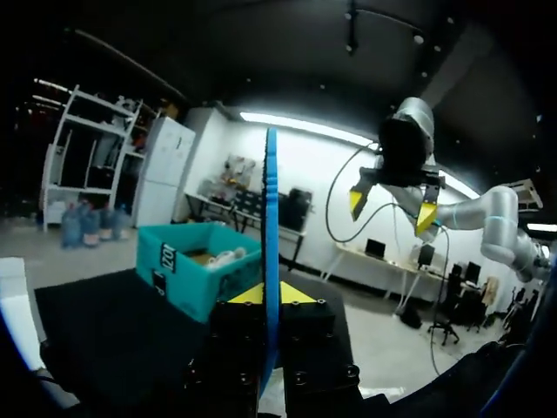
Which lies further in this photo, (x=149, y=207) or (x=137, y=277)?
(x=149, y=207)

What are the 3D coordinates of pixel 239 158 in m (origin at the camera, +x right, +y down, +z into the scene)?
(-0.795, -1.132, 3.576)

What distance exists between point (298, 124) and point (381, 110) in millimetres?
1555

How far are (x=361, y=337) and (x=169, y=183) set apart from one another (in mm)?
3709

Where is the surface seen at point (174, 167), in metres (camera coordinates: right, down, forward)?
(-1.883, -0.830, 2.870)

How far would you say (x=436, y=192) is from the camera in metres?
0.171

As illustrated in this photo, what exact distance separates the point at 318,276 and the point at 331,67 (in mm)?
3475

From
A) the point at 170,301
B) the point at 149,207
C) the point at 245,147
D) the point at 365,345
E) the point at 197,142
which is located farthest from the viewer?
the point at 245,147

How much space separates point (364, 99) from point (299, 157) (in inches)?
64.43

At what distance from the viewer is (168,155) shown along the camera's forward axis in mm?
2628

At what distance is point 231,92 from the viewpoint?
3.116 meters

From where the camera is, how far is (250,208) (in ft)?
10.067

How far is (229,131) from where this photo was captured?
3.718 metres

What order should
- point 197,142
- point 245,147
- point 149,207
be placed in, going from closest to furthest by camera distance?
point 149,207, point 197,142, point 245,147

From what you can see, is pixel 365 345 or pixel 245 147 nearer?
pixel 365 345

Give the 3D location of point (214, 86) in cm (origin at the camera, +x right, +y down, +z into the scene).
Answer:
(-135.4, -267.5, 302.9)

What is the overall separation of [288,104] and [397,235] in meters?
3.046

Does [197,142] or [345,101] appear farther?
[197,142]

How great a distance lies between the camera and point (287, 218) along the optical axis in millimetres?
2913

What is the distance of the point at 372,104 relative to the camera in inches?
99.54

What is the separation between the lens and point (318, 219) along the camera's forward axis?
3.121 metres

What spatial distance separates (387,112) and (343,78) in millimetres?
1014

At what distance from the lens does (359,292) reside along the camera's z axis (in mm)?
2815
